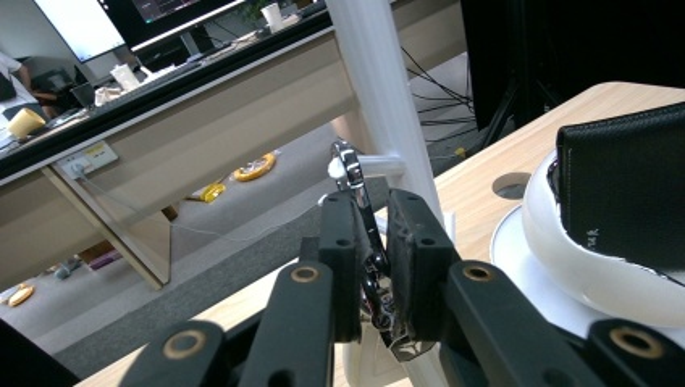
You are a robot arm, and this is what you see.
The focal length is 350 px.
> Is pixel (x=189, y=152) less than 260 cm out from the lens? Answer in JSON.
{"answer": true}
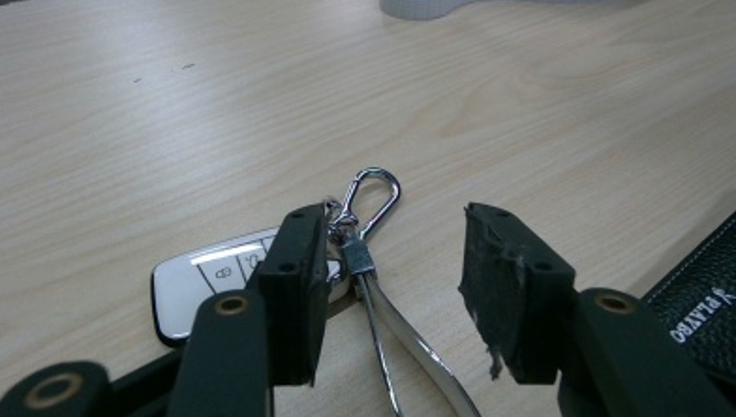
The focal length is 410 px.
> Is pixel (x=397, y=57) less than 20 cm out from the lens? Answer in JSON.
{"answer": false}
